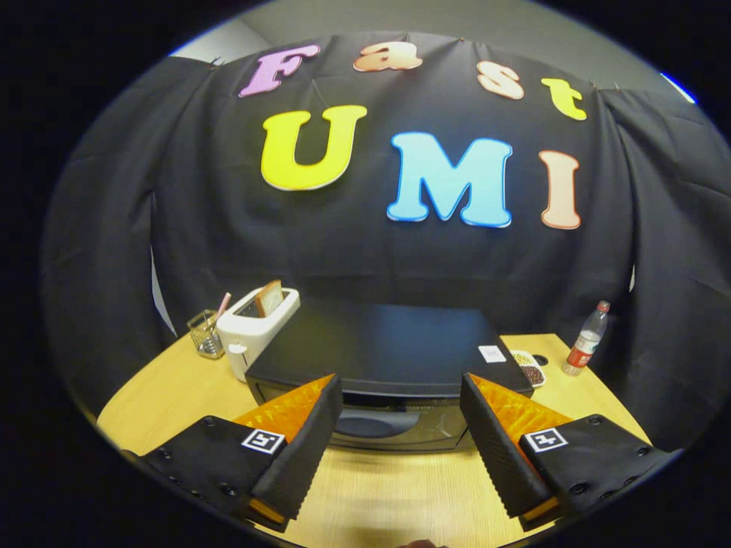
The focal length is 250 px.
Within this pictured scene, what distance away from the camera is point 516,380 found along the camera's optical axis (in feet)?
0.702

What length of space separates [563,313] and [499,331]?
0.285m

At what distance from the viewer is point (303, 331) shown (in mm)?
347

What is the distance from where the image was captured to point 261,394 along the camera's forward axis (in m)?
0.242

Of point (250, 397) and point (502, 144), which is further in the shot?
point (502, 144)

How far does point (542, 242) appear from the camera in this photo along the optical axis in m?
0.626

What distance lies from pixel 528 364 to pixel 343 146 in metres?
0.829

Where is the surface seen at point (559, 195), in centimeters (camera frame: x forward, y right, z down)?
(57.3, 61.6, -30.5)

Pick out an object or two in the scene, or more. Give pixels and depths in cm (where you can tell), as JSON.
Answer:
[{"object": "toaster oven", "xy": [387, 365], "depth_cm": 26.6}, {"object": "worktop", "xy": [384, 495]}]

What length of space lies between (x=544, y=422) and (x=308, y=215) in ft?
2.248

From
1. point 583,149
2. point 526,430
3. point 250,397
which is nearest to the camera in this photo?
point 526,430

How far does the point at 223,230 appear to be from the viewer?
2.197 ft

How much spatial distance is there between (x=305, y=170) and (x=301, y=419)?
681 mm

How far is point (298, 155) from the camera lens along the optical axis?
61.0 centimetres

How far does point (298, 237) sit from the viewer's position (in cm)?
66.8

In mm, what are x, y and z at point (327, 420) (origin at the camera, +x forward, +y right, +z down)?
(109, -24, 90)

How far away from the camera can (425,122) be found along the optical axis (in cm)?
56.6

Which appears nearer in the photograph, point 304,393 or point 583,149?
point 304,393
